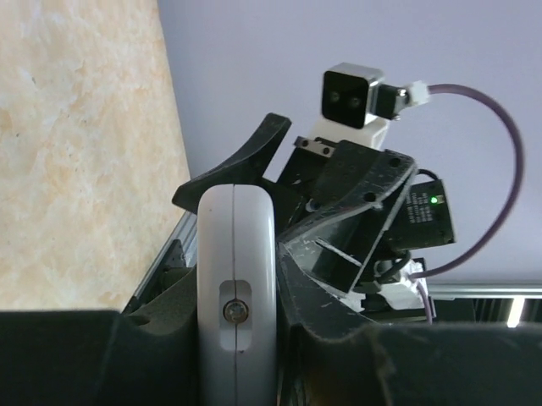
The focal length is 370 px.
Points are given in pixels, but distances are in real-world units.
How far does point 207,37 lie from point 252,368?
0.742 m

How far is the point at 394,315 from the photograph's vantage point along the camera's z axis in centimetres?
57.4

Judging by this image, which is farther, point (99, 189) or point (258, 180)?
point (99, 189)

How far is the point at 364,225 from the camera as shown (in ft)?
0.804

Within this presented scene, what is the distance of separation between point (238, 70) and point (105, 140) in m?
0.367

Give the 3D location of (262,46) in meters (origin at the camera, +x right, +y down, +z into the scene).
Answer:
(-0.018, -0.306, 0.711)

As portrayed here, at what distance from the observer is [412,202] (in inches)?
12.32

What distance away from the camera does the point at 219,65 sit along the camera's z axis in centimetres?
73.2

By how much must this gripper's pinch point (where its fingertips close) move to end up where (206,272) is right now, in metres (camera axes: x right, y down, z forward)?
(-0.004, -0.005, -0.074)

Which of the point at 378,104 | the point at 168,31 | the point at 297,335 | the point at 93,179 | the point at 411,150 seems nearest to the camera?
the point at 297,335

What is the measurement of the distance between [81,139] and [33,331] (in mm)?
427

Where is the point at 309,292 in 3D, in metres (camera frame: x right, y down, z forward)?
(0.011, 0.025, 0.102)

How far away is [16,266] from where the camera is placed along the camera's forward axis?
304mm

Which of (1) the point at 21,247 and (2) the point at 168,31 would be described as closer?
(1) the point at 21,247

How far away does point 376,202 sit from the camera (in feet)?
0.740

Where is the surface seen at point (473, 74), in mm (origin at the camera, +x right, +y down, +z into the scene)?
(379, -242, 705)

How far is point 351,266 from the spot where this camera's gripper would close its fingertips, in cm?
11.0

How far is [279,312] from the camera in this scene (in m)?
0.092

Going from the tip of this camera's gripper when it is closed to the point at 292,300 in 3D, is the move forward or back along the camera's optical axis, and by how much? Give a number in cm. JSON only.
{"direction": "back", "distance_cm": 5.4}

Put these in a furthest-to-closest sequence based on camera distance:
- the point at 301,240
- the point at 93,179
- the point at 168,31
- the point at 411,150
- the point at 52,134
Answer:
the point at 411,150 > the point at 168,31 > the point at 93,179 > the point at 52,134 > the point at 301,240

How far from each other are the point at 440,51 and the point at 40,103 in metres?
0.669

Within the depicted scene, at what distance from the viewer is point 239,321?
7.4 cm

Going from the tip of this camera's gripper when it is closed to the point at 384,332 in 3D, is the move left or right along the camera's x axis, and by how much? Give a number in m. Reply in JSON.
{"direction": "right", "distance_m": 0.022}

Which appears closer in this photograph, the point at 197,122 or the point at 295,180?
the point at 295,180

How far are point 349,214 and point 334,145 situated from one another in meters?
0.085

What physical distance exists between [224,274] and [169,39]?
74.6cm

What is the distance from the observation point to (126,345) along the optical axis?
3.9cm
